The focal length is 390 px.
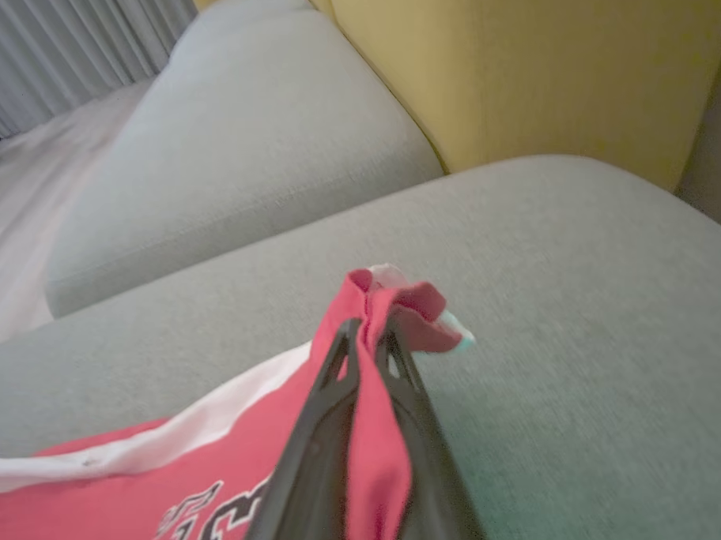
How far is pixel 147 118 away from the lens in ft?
2.53

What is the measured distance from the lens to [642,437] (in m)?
0.15

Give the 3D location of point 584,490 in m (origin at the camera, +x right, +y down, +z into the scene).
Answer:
(0.088, 0.087, 0.145)

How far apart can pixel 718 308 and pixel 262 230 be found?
1.378 feet

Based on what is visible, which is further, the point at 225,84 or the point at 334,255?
the point at 225,84

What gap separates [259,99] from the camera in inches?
25.48

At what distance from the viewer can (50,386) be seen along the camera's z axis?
265mm

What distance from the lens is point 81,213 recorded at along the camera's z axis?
558mm

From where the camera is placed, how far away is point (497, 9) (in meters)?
0.36

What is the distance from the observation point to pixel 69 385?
0.848 feet

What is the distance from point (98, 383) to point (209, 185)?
0.30 metres

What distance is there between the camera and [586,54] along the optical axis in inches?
14.74

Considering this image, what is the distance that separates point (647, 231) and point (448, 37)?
0.924ft

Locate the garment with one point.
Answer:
(252, 425)

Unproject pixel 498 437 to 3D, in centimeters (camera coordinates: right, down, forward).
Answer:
(6.1, 7.4, 16.6)

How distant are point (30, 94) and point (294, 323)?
393.1 centimetres

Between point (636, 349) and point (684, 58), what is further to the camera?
point (684, 58)

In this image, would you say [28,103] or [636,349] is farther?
[28,103]
